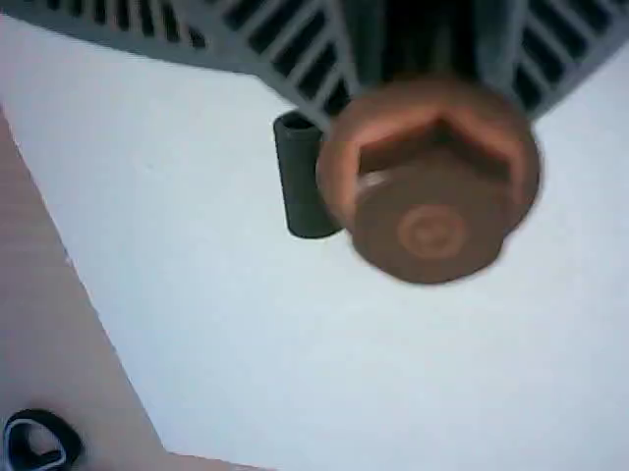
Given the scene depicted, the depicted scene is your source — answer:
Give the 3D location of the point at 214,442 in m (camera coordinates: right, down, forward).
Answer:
(-0.044, 0.092, 0.199)

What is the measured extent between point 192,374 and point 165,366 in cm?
1.2

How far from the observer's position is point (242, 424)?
0.659 ft

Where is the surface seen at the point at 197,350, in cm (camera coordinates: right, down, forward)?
(-5.1, 5.0, 19.5)

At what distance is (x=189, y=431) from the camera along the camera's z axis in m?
0.197

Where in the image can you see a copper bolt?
(428, 187)

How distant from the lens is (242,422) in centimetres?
20.1

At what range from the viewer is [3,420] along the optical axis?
0.523ft

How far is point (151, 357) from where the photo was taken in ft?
0.640

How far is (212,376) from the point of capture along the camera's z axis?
0.197 meters

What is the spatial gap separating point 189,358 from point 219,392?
21 mm

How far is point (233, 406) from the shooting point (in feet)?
0.654

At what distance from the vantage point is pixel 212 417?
19.9 cm
